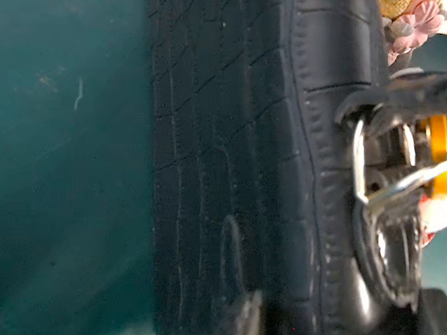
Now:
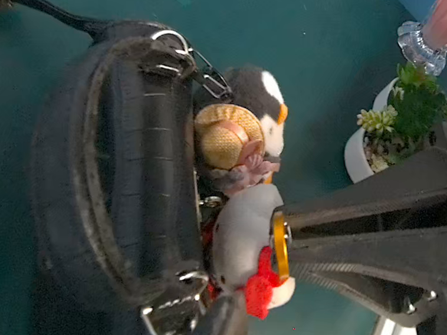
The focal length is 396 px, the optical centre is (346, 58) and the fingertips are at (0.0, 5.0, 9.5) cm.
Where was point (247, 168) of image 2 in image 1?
[415, 21]
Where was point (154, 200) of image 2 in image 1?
[345, 22]
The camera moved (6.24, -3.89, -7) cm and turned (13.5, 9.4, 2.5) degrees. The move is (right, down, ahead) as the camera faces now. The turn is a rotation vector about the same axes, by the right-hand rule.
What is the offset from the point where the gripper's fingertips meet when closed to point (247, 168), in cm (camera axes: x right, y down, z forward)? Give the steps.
Same point in image 1: (415, 21)
Lens distortion: small
Without the rotation = (415, 21) rotated by (-13.5, -9.4, -2.5) degrees = (350, 113)
Parallax in x = 350 - 247 = 103 px
Pixels from centre = 350 - 346 = 4 px
Depth = (focal length × move right - pixels from centre × move ahead) / parallax = (396 × 6.24 - 4 × (-7)) / 103 = (2471.04 - (-28)) / 103 = 2499.04 / 103 = 24.3 cm
Right of the camera ≈ -6.1 cm
Down from the camera ≈ 6.3 cm
From the fingertips = (right, down, depth) - fingertips = (-6.1, 6.3, 24.3) - (0.0, 5.0, 9.5) = (-6.1, 1.3, 14.8) cm
Between the fingers? no
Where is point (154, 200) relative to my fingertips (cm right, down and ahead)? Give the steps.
Same point in image 1: (345, 22)
Lens distortion: small
Without the rotation = (345, 22) rotated by (-13.5, -9.4, -2.5) degrees = (279, 118)
Parallax in x = 279 - 154 = 125 px
Pixels from centre = 279 - 346 = -67 px
Depth = (focal length × move right - pixels from centre × move ahead) / parallax = (396 × 6.24 - (-67) × (-7)) / 125 = (2471.04 - 469) / 125 = 2002.04 / 125 = 16.0 cm
Right of the camera ≈ -7.7 cm
Down from the camera ≈ 5.3 cm
From the fingertips = (right, down, depth) - fingertips = (-7.7, 5.3, 16.0) - (0.0, 5.0, 9.5) = (-7.7, 0.3, 6.5) cm
Between the fingers? no
